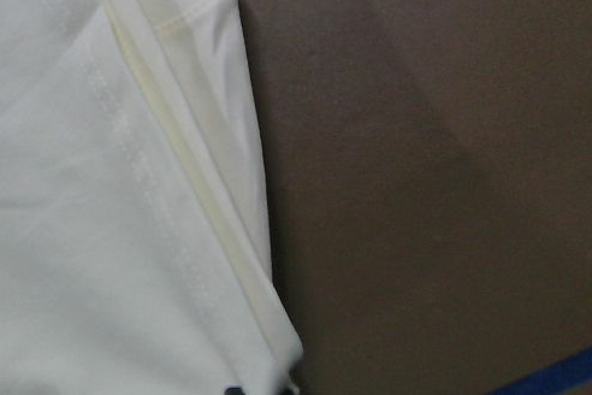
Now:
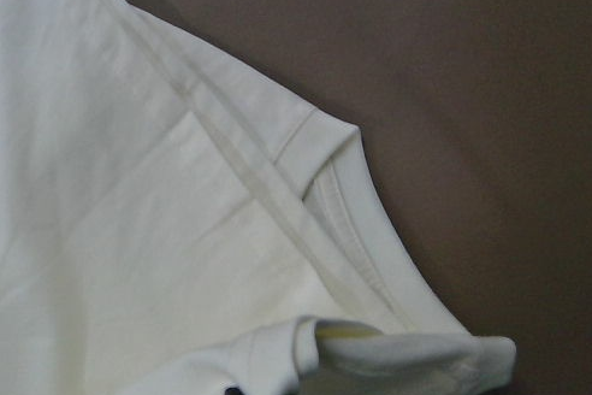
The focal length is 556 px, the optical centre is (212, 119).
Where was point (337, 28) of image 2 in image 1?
out of view
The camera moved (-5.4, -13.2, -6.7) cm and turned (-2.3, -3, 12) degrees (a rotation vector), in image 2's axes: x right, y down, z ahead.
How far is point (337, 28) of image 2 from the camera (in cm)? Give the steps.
Same point in image 1: out of view, so can't triangulate
Estimated depth ~ 26.7 cm
